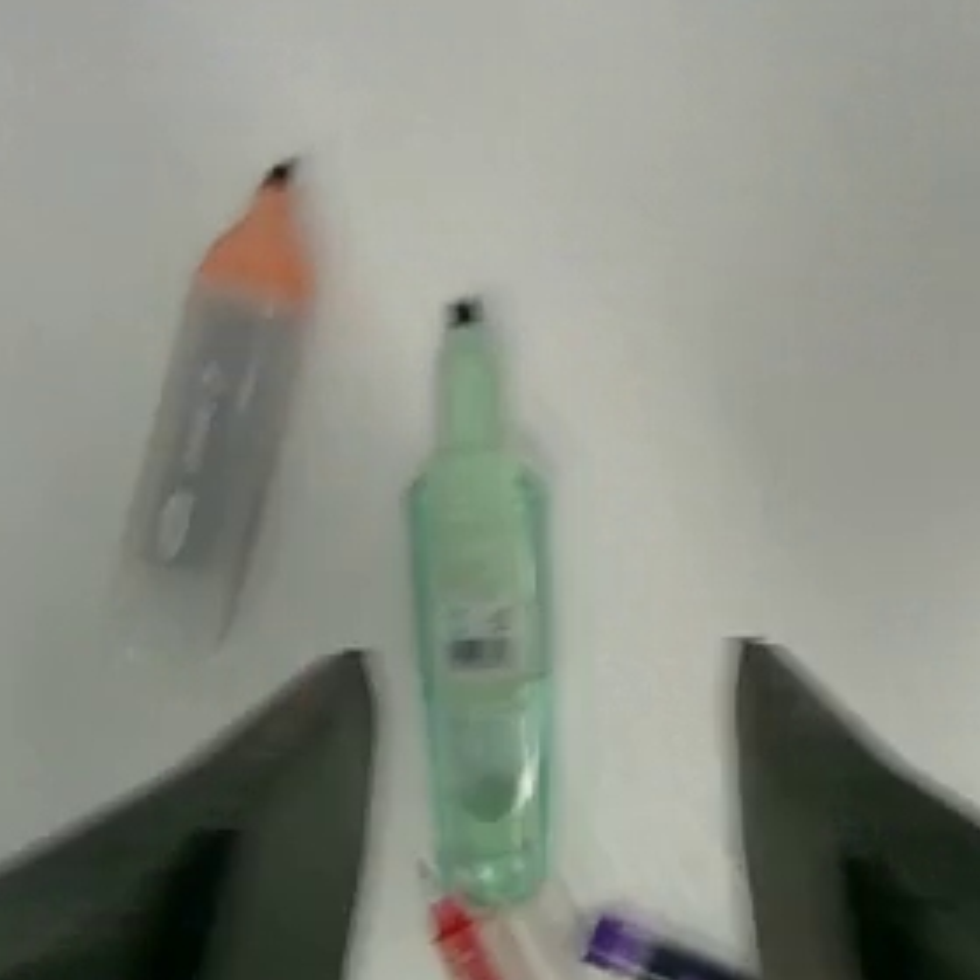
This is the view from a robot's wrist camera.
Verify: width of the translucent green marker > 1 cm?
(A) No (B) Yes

(B)

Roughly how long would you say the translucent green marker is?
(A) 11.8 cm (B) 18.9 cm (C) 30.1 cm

(A)

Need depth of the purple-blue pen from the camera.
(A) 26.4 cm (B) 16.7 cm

(A)

